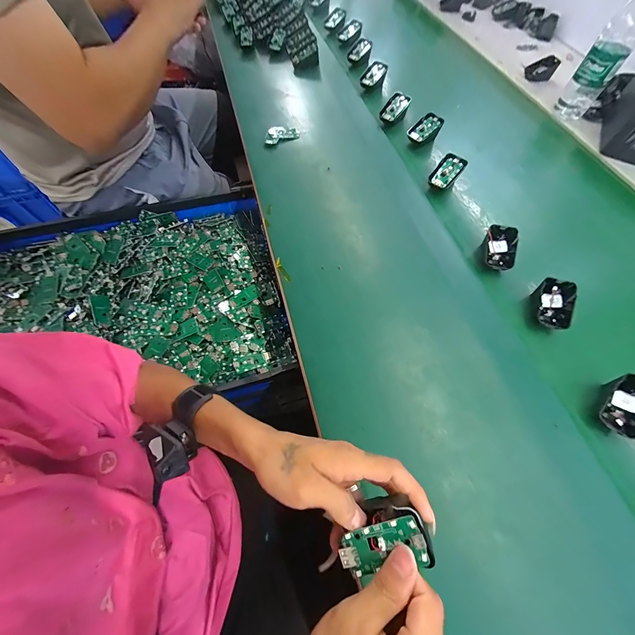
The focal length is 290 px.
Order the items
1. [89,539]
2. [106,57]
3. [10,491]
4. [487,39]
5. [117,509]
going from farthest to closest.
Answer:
[487,39] → [106,57] → [117,509] → [89,539] → [10,491]

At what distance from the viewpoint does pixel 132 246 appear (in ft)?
2.001

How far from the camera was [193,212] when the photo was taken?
25.22 inches

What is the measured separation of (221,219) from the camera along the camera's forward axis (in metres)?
0.650

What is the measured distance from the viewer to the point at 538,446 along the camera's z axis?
335mm

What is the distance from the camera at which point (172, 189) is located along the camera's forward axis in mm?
621

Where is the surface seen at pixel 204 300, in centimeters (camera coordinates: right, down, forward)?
(-21.6, -3.2, 54.6)

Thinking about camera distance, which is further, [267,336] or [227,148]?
[227,148]

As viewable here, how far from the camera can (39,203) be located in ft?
2.721

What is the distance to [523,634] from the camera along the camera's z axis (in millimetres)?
273

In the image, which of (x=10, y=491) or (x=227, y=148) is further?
(x=227, y=148)

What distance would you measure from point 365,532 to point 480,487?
0.587ft

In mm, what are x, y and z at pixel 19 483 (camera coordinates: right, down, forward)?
(-204, 113, 195)

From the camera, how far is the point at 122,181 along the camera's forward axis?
0.607 m

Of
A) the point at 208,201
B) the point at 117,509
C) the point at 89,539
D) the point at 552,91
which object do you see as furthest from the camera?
the point at 552,91

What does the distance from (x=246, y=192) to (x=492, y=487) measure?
0.673m

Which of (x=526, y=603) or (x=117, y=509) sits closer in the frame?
(x=526, y=603)

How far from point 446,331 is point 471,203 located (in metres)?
0.272

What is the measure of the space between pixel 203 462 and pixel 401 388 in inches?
13.11

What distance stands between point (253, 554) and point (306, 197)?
63.2cm

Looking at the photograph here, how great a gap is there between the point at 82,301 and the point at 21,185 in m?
0.564

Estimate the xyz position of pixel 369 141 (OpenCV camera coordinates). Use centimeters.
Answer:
(10.7, -35.9, 58.3)

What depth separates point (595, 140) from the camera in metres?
0.634
